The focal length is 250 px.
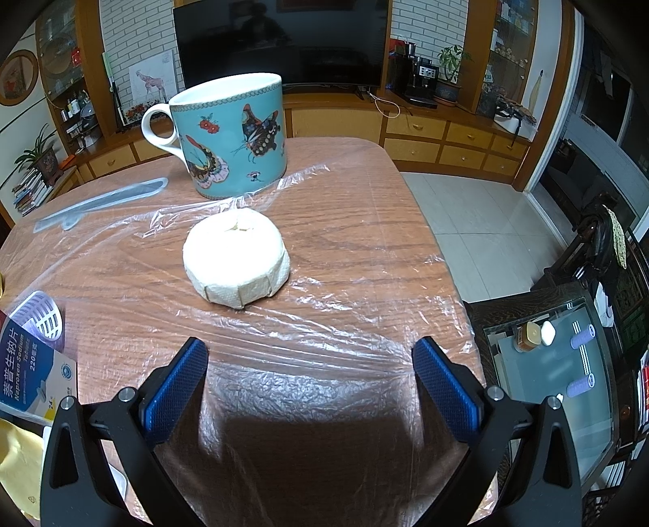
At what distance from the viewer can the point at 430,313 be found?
0.123m

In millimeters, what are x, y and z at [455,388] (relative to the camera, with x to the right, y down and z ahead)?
(50, 40, 70)

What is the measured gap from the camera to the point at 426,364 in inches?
3.73

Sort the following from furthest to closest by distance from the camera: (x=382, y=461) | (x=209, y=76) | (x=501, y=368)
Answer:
(x=209, y=76) > (x=501, y=368) > (x=382, y=461)

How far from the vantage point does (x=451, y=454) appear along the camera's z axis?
3.12 inches

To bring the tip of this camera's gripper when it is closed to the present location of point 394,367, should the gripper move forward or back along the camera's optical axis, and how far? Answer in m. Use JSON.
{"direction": "back", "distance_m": 0.022}

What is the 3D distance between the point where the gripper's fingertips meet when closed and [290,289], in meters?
0.031

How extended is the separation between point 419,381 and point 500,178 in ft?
7.790

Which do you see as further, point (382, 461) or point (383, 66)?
point (383, 66)

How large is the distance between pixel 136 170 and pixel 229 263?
234 millimetres

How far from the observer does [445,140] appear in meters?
1.379

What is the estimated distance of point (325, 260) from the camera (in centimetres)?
14.3

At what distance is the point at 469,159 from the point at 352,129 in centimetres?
96.6

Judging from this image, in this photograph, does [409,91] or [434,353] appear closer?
[434,353]

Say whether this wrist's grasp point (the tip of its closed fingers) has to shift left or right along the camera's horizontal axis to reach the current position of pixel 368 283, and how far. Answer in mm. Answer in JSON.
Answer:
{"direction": "right", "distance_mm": 29}

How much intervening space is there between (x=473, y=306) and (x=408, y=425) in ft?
1.297

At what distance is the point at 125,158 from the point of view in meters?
1.219

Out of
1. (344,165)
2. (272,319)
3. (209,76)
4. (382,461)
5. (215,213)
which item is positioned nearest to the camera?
(382,461)

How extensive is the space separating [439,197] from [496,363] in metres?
1.367

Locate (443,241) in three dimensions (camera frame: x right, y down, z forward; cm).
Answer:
(70.9, -17.7, 121.5)

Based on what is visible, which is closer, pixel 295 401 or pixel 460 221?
pixel 295 401

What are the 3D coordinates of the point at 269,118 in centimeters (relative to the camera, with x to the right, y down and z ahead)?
(-2.8, -10.3, 14.1)

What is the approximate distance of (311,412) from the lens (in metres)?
0.096

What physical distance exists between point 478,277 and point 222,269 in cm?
131.9

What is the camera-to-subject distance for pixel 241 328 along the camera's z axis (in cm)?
11.9

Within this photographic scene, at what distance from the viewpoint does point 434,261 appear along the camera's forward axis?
0.143 meters

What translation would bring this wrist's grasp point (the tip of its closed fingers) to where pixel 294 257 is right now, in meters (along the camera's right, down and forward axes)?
(-0.012, -0.046, 0.015)
